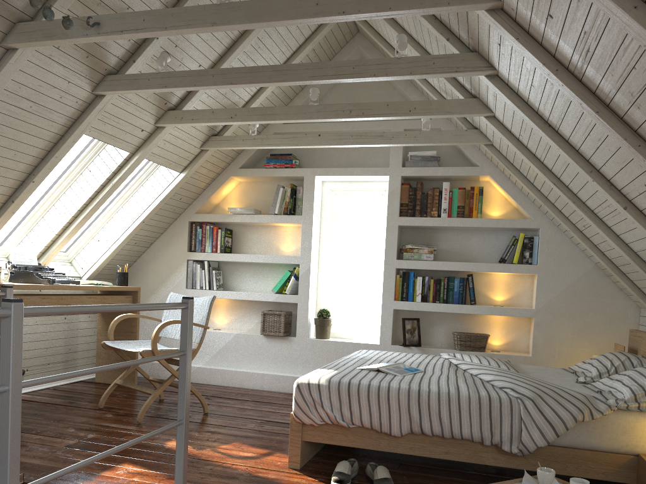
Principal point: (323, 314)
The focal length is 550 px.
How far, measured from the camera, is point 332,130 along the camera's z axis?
14.5ft

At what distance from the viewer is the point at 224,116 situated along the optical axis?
346 cm

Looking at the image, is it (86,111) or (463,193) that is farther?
(463,193)

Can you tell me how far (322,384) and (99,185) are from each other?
7.34ft

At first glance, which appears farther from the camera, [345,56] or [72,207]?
[345,56]

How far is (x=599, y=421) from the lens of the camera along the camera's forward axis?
231 centimetres

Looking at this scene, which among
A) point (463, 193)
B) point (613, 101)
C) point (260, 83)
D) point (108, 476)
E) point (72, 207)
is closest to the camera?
point (613, 101)

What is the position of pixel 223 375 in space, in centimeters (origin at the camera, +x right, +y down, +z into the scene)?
(-85, 52, 469)

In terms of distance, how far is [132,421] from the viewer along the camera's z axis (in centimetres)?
339

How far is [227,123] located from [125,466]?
6.97 ft

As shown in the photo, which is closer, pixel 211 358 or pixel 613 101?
pixel 613 101

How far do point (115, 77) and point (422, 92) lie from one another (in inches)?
89.4

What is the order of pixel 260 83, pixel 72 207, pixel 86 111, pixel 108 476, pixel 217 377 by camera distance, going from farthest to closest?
1. pixel 217 377
2. pixel 72 207
3. pixel 86 111
4. pixel 260 83
5. pixel 108 476

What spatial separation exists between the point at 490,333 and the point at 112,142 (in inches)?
119

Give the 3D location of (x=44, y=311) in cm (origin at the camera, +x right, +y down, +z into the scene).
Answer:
(-66, -1, 132)

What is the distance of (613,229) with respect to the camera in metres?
2.89

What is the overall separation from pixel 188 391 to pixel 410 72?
1.73m

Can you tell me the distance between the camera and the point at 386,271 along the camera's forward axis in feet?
14.3

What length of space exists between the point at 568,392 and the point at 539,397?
0.14 metres

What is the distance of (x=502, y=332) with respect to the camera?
4.32 m

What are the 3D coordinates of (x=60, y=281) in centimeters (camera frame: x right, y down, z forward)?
(-170, -21, 360)

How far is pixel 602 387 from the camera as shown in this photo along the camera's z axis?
2.76 metres

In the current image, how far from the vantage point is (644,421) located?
2.26 m
